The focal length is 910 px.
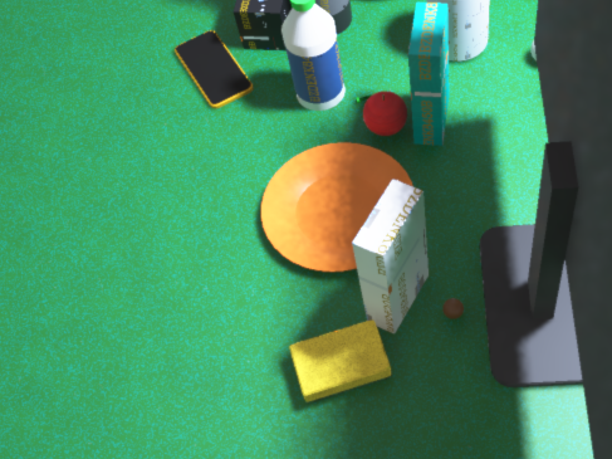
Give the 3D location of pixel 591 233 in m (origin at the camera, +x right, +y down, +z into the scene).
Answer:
(0.254, 0.003, 0.799)

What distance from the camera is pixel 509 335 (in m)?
1.067

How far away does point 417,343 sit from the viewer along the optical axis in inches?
42.88

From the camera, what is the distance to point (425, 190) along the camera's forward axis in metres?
1.209

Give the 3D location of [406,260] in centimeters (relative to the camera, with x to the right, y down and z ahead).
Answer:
(11.3, 3.5, 102.9)

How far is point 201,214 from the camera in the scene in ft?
4.067

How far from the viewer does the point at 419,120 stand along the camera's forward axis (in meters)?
1.208

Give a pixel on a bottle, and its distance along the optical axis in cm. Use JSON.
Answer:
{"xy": [313, 53], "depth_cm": 121.5}

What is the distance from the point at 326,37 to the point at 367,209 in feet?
0.752

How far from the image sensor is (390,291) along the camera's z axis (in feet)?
3.337

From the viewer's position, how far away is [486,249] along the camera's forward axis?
113.5 cm

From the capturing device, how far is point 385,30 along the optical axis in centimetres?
137.5

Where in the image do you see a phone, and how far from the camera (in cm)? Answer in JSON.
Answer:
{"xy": [214, 69], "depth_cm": 136.8}

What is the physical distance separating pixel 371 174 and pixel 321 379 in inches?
12.19
